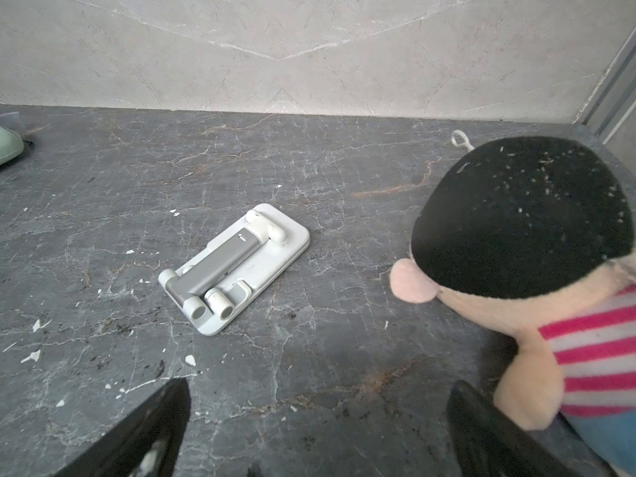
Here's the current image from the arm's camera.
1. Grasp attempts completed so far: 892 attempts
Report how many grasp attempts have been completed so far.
So far, 892 grasp attempts have been completed.
2. which one closer to camera, the spot at pixel x=616, y=36 or the striped plush doll at x=532, y=223?
The striped plush doll at x=532, y=223.
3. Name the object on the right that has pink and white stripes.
A plush doll
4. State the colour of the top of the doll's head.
The top of the doll's head is black.
5. quick q: the spot at pixel x=543, y=214 under 7 in from the cam? Yes or no?
Yes.
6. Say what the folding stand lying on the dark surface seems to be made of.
Mostly plastic
7. How far does the camera sit from the spot at pixel x=396, y=237? Round it.
9 in.
